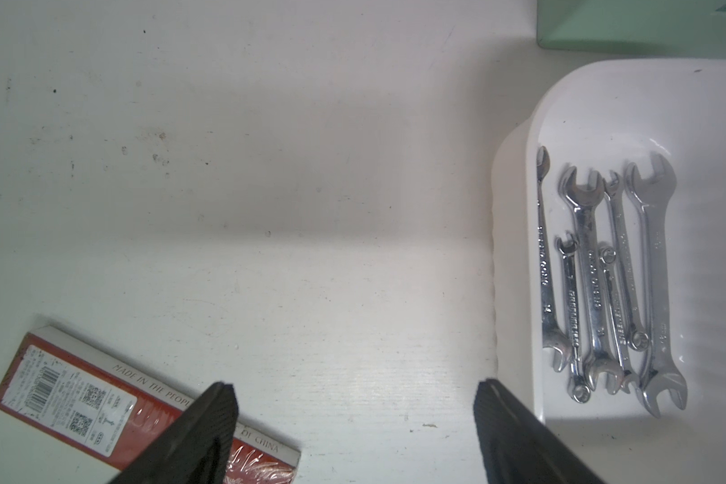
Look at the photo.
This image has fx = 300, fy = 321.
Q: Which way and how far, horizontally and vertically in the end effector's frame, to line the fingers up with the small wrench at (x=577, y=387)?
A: right by 15.7 centimeters, down by 10.9 centimeters
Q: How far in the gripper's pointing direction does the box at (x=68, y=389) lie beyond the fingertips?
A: 6.3 centimeters
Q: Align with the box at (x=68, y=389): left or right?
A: left
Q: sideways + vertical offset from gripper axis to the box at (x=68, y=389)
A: left by 18.3 centimeters, down by 8.5 centimeters
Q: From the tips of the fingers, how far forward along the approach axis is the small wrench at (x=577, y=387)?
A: 8.2 centimeters
